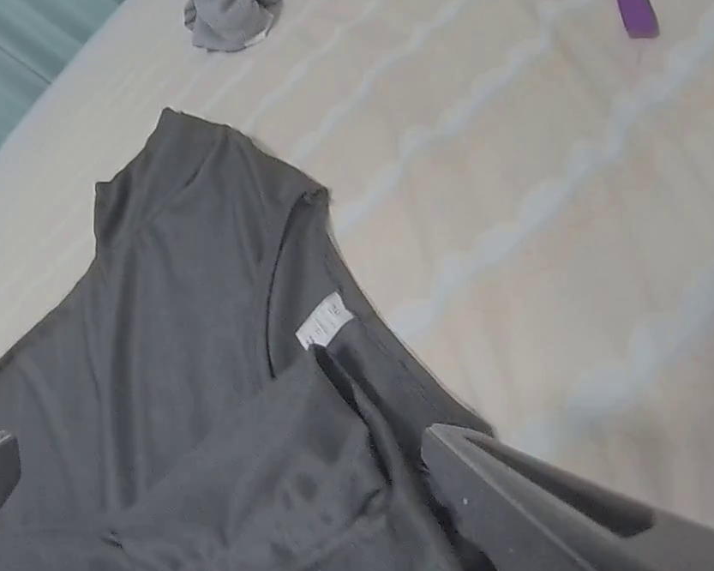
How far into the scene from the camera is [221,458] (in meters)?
0.221

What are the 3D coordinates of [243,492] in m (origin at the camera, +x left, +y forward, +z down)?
(0.050, 0.207, 0.103)

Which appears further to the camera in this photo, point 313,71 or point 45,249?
point 45,249

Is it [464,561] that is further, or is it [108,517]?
[108,517]

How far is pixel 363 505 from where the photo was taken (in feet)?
0.594

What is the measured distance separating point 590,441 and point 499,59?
0.199 m

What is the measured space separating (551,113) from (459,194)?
62 mm

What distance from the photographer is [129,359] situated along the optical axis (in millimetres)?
295

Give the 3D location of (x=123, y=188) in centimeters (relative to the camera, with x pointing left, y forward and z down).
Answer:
(23.3, 39.7, -9.6)

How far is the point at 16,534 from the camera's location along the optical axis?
27.4 centimetres

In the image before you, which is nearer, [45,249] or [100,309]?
[100,309]

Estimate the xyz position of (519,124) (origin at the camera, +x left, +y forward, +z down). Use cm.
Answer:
(-8.6, 22.0, -7.7)

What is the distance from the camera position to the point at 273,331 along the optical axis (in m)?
0.244

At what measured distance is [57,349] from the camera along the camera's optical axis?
352mm

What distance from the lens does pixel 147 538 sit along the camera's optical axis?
220 millimetres

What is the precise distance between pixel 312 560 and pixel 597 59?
0.878 feet

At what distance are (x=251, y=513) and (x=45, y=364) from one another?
0.953 feet

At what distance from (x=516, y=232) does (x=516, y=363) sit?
0.188 feet

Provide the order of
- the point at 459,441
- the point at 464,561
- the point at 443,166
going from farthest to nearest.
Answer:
the point at 443,166 → the point at 464,561 → the point at 459,441

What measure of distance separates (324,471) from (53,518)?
0.232 m

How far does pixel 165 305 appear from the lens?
29.9cm

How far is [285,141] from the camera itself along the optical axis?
0.309 meters

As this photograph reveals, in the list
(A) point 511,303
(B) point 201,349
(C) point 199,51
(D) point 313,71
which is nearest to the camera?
(A) point 511,303
